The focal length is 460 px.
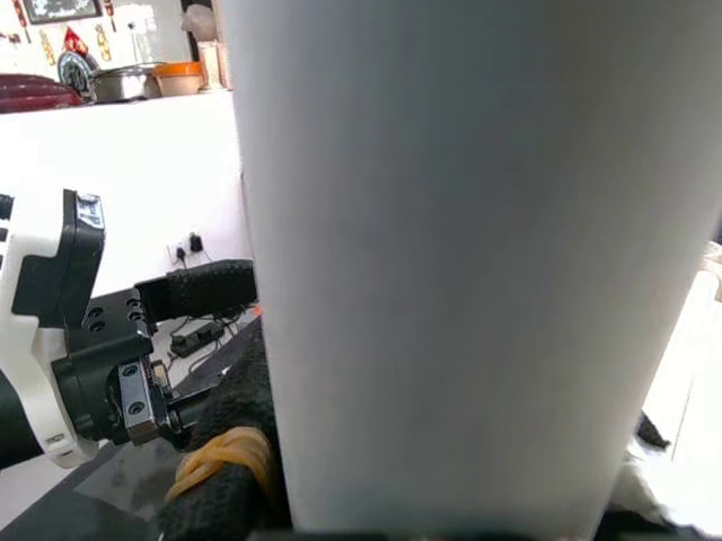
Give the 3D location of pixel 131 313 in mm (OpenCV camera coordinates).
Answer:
(-94, 21, 188)

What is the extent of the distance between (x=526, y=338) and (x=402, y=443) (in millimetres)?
20

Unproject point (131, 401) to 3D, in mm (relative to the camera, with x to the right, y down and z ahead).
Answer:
(-84, 51, 167)

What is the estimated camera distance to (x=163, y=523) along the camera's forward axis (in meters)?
0.06

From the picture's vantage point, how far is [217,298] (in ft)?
0.71

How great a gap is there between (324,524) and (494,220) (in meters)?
0.05

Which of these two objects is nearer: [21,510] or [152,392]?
[152,392]

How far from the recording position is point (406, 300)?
0.05 m

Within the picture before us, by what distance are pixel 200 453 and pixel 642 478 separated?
0.06m

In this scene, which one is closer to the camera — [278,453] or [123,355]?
[278,453]

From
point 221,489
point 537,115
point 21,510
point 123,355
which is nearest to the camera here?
point 537,115

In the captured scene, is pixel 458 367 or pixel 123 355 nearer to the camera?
pixel 458 367

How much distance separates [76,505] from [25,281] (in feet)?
0.58

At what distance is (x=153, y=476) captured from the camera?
0.856 ft

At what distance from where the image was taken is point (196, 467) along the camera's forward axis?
66 mm

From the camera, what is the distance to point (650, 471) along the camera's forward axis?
0.07 meters

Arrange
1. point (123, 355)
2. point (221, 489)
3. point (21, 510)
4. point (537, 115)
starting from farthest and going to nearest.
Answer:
point (21, 510) → point (123, 355) → point (221, 489) → point (537, 115)

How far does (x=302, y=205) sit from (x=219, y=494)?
0.04 m

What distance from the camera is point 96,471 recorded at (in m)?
0.27

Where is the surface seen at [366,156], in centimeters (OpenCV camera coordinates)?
(0.1, -1.1, 4.6)

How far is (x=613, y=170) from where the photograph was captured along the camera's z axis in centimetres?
4.4

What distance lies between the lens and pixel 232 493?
64mm

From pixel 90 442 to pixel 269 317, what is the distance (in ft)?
0.54
